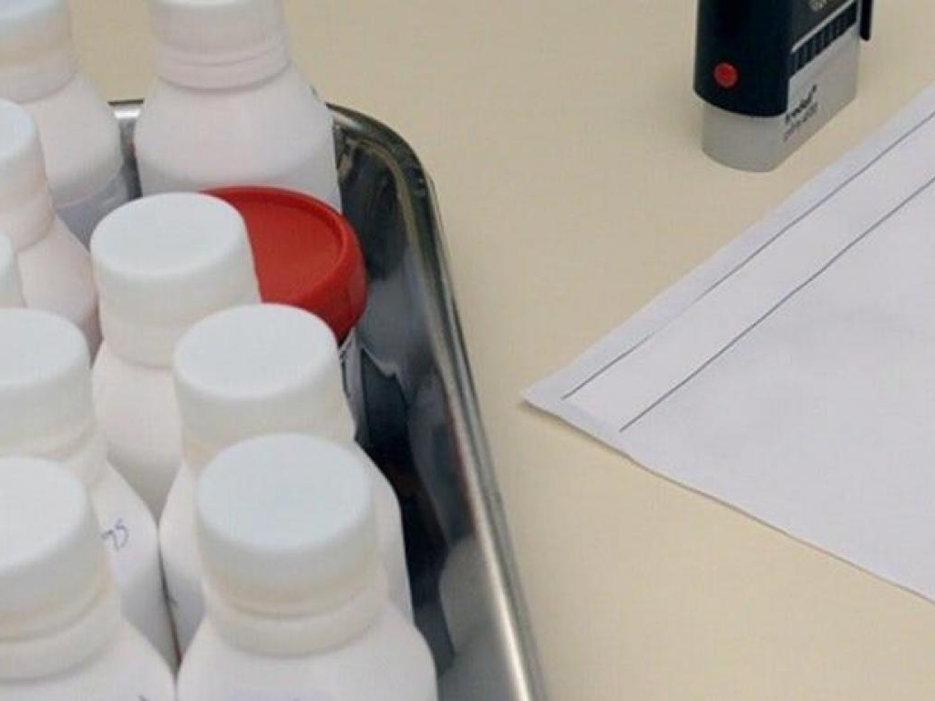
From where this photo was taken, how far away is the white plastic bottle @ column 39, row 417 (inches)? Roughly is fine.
25 inches
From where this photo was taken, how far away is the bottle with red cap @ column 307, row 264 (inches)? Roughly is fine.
30 inches
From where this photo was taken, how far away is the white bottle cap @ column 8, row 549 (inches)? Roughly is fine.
23 inches
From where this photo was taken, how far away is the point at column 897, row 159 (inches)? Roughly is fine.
37 inches
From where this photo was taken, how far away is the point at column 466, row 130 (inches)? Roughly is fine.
38 inches
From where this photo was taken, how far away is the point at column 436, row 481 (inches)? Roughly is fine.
30 inches
